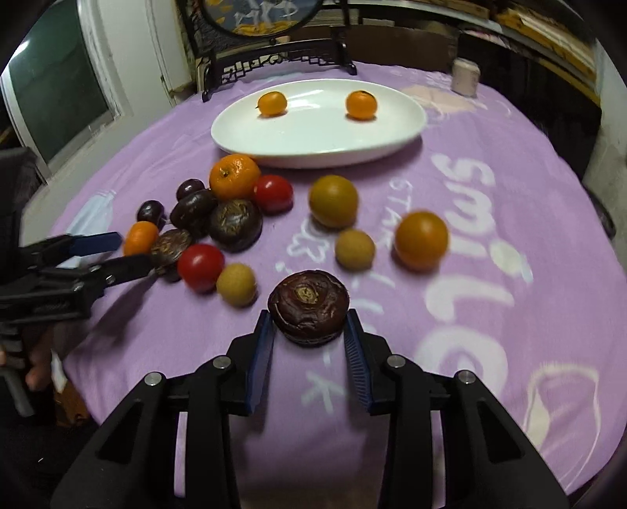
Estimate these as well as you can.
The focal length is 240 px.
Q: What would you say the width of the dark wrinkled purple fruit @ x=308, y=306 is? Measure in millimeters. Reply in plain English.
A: The span of the dark wrinkled purple fruit @ x=308, y=306 from edge to edge is 39 millimeters.
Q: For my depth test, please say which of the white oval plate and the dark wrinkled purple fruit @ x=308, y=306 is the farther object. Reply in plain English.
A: Comparing how far the white oval plate and the dark wrinkled purple fruit @ x=308, y=306 are from the camera, the farther is the white oval plate.
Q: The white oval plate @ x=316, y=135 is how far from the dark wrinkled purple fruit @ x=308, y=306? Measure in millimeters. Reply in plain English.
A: From the dark wrinkled purple fruit @ x=308, y=306 to the white oval plate @ x=316, y=135 it is 213 millimeters.
